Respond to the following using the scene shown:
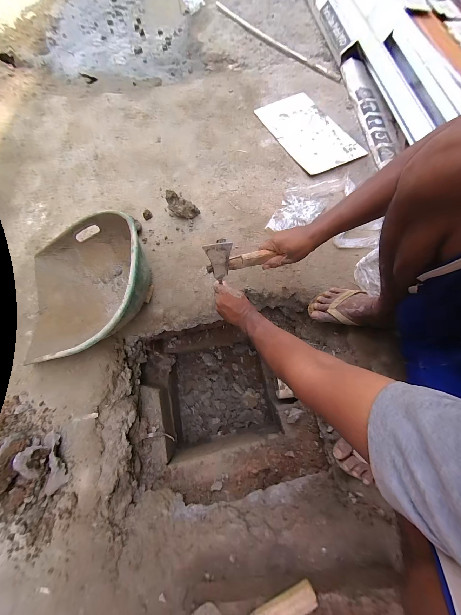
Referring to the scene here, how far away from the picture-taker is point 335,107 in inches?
34.73

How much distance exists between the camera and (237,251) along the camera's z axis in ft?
2.229

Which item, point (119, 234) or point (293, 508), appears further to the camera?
point (119, 234)

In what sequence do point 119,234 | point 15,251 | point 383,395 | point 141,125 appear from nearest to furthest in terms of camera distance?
1. point 383,395
2. point 119,234
3. point 15,251
4. point 141,125

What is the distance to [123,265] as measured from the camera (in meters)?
0.669

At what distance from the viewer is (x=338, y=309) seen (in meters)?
0.561

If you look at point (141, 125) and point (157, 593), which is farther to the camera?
point (141, 125)

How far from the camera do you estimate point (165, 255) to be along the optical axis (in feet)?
2.260

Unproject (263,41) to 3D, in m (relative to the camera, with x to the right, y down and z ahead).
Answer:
(0.168, -1.351, 1.083)

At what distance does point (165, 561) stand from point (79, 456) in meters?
0.300

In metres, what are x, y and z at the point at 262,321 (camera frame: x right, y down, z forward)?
(0.068, 0.030, 0.456)

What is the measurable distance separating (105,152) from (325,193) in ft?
2.858

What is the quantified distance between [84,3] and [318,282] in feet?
7.353

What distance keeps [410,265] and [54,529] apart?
86.7 centimetres

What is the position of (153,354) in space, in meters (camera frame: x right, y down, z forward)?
(-0.300, 0.182, 0.828)

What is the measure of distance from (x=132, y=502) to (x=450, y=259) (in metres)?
0.825

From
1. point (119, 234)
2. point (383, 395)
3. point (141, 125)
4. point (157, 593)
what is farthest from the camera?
point (141, 125)

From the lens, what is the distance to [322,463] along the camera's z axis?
1.951 ft

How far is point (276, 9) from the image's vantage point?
4.006 feet

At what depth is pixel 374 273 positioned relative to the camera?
24.29 inches

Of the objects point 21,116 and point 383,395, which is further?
point 21,116

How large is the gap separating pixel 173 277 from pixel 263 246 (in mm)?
313

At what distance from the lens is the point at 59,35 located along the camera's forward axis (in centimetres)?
119.9
